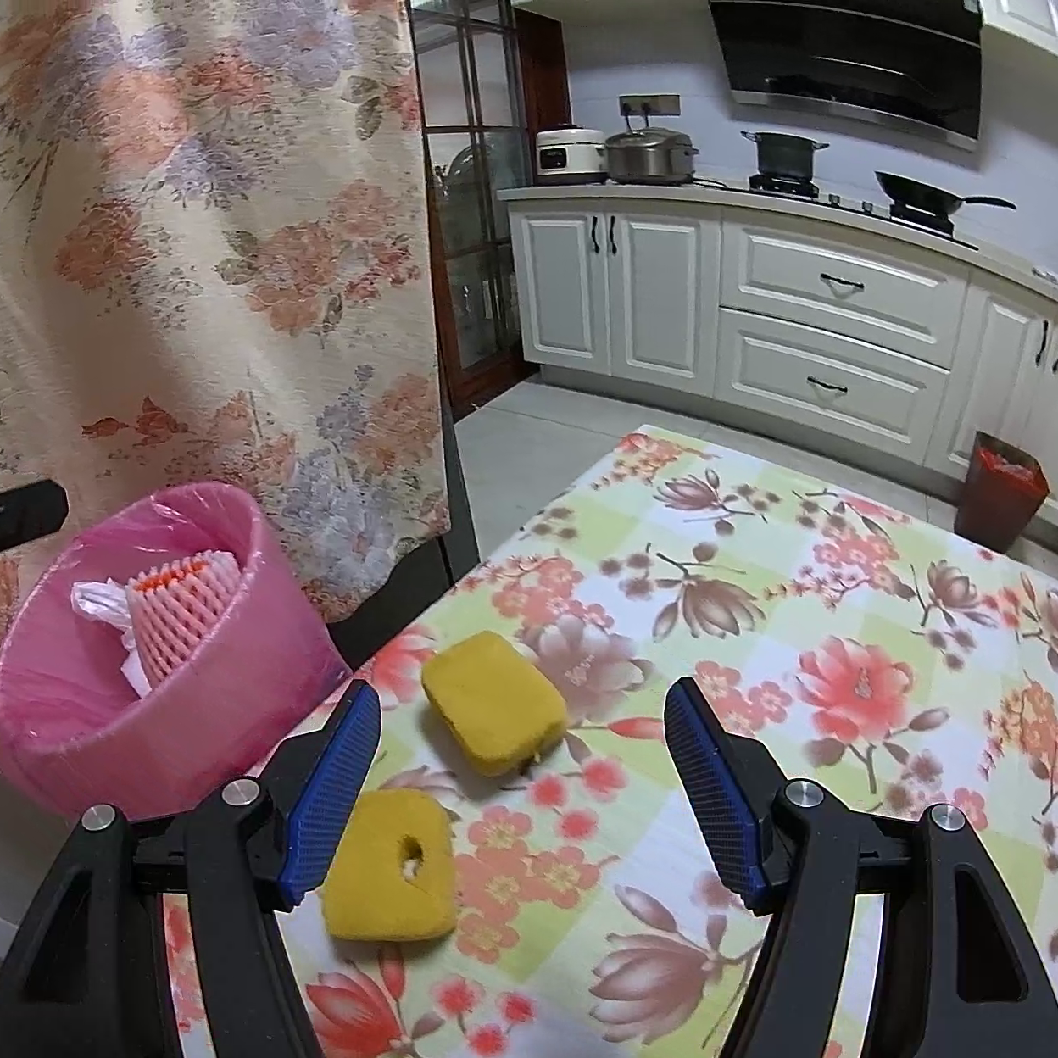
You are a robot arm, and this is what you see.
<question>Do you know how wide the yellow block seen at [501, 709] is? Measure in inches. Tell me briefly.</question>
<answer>1.9 in wide.</answer>
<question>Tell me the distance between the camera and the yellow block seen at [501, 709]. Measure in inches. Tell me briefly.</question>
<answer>Around 9.1 in.</answer>
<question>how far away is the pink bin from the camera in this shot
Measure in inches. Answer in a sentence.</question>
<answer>The camera is 8.1 in from the pink bin.</answer>
